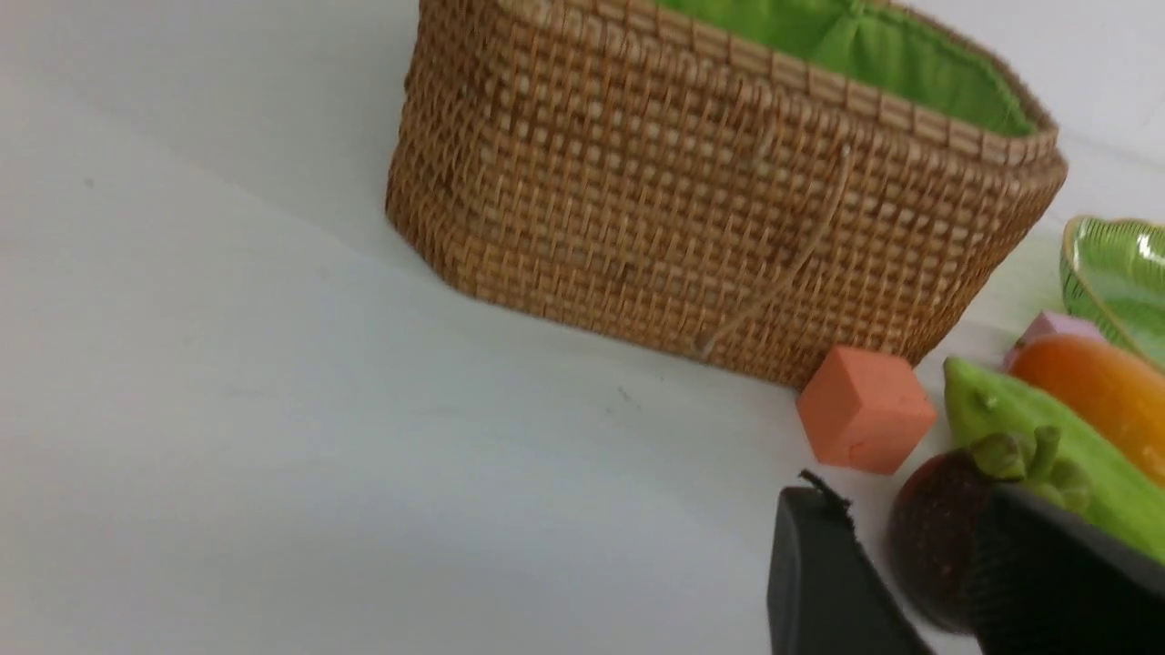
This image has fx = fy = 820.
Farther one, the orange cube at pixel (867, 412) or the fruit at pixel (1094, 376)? fruit
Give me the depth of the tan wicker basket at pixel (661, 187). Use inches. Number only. 11.8
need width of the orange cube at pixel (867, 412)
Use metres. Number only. 0.047
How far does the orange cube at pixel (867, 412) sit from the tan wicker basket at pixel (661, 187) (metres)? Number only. 0.117
